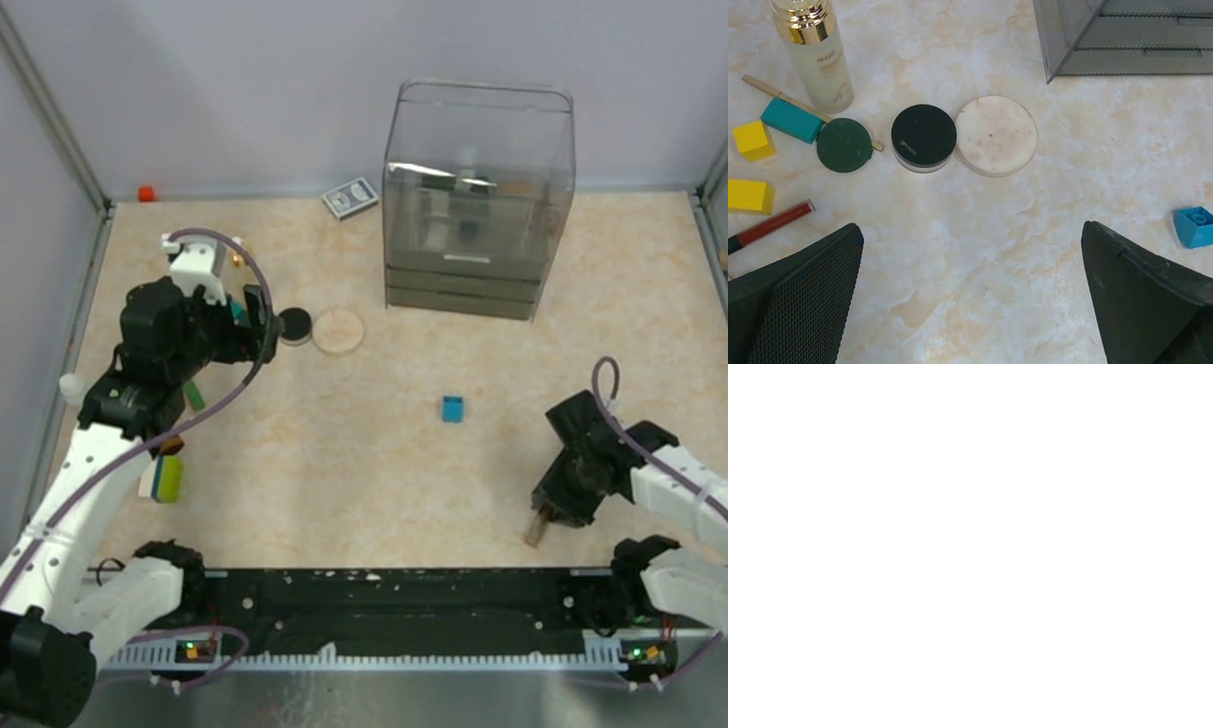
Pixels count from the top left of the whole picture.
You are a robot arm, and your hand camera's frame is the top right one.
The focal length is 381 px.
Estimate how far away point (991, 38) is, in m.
0.436
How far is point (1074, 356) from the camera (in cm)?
35.4
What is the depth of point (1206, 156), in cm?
44.2
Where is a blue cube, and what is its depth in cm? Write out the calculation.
Location: (1198, 226)
Edges: (1195, 207), (1202, 246)
Size in the image = sqrt((1202 - 1195)^2 + (246 - 207)^2) = 40 px
Physical size ≈ 4.3 cm
Depth = focal length * physical size / size in the image = 381 * 4.3 / 40 = 41.0 cm
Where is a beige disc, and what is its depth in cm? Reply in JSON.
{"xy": [996, 134], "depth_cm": 38.9}
